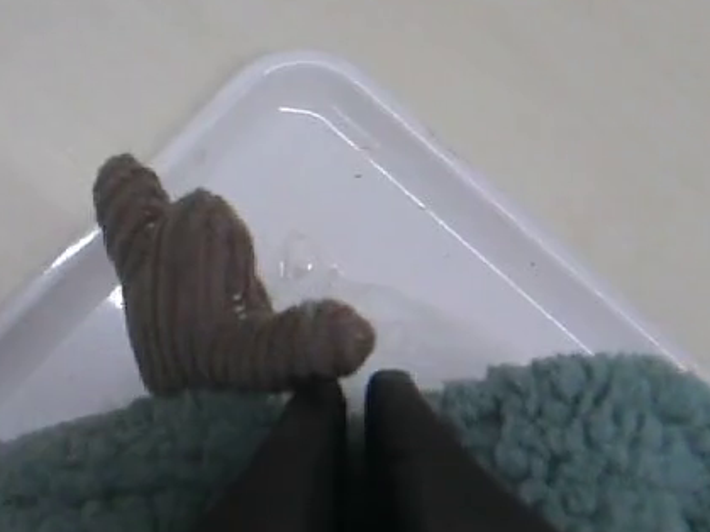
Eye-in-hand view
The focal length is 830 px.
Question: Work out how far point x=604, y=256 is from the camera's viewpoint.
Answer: 0.296 meters

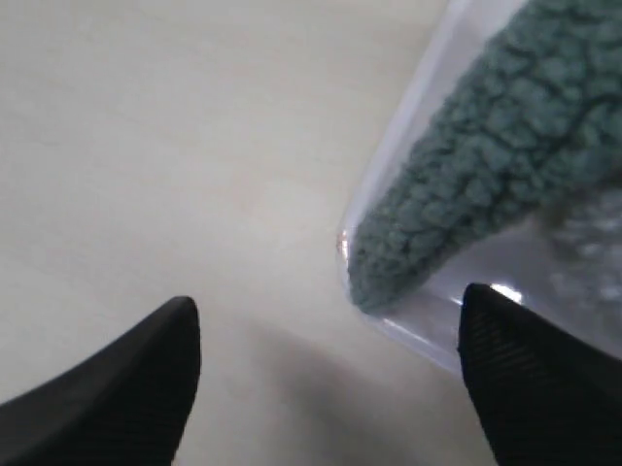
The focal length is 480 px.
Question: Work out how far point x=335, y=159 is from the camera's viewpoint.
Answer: 0.189 meters

